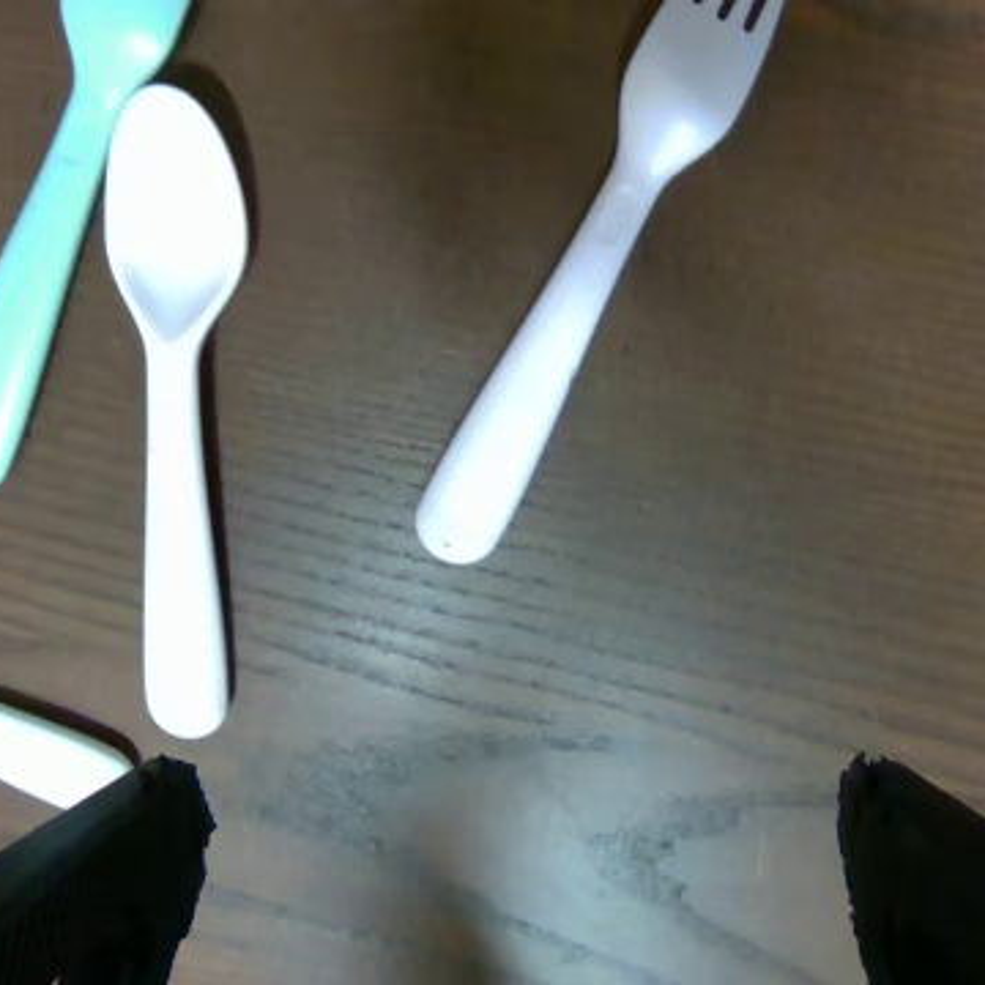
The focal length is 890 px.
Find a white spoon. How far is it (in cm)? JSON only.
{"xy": [173, 409], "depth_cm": 21.3}
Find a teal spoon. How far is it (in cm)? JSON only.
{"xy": [39, 274], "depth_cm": 20.7}
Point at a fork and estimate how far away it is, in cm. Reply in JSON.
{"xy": [575, 302], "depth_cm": 20.8}
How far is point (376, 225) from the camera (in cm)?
20.8
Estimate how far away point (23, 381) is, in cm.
21.4
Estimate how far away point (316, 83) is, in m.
0.201
